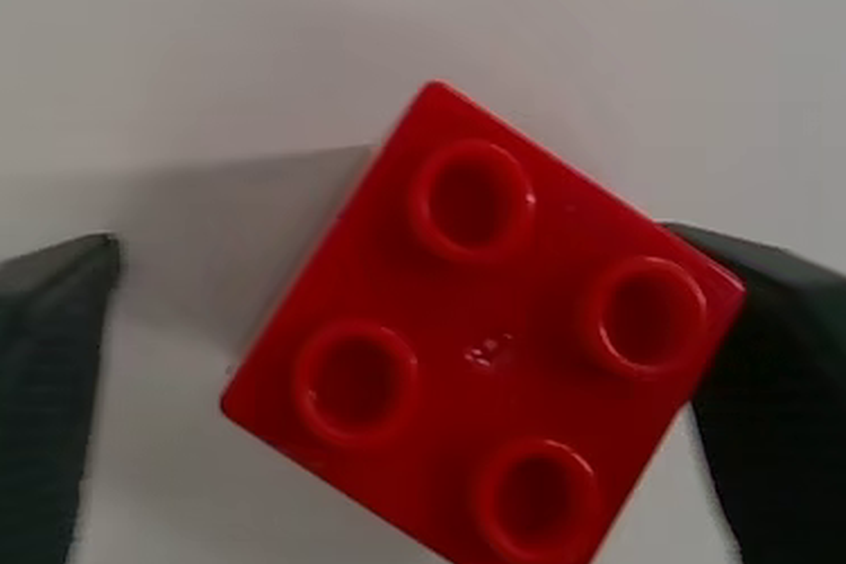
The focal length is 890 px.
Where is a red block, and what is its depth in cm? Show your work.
Pixel: (488, 344)
Edges: (380, 518), (597, 186)
Apparent size = √((597 - 380)² + (518 - 186)²) = 397 px
Real size ≈ 3.8 cm
Depth = focal length × real size / apparent size = 890 × 3.8 / 397 = 8.5 cm
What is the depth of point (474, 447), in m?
0.08
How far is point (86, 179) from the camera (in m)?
0.11
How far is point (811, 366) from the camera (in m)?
0.07
